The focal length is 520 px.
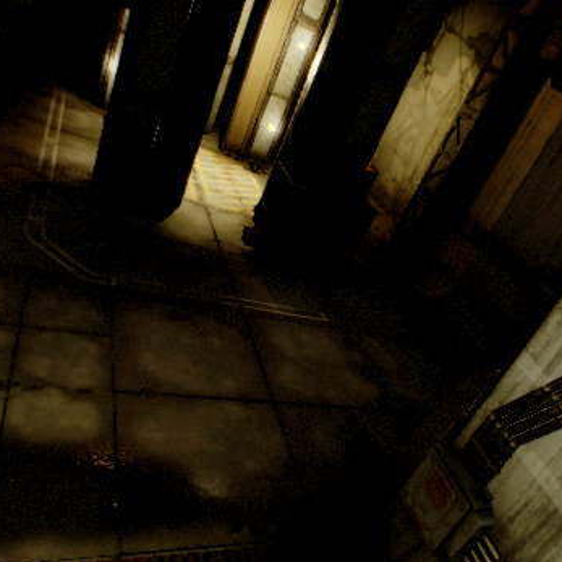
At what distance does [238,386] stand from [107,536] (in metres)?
1.99

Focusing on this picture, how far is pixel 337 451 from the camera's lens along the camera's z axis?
16.1 feet

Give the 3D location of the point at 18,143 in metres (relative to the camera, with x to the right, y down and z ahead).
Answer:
(-3.67, -1.93, 8.07)

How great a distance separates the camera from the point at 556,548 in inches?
112

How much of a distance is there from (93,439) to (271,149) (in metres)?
9.14

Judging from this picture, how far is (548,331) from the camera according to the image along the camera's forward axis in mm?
3196

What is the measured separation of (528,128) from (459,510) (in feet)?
22.3

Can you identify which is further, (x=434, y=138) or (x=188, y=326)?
(x=434, y=138)

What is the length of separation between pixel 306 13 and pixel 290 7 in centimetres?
38

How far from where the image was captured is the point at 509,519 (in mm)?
3178

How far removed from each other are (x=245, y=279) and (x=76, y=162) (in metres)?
3.26

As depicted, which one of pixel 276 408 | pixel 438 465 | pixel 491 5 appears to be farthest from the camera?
pixel 491 5

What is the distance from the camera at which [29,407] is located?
415 cm

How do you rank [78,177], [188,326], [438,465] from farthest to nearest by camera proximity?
[78,177] > [188,326] > [438,465]

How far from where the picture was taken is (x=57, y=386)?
4418 millimetres

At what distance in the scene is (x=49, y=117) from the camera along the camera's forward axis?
9.40 m

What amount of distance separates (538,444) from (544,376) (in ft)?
1.44

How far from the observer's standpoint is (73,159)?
27.3ft

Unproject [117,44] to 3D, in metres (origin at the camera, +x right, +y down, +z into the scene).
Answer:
(-2.93, -4.33, 10.32)

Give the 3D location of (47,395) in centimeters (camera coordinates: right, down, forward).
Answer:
(-180, 92, 430)

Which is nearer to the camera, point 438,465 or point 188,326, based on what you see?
point 438,465

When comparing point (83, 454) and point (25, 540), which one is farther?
point (83, 454)

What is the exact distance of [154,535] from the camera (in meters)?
3.57
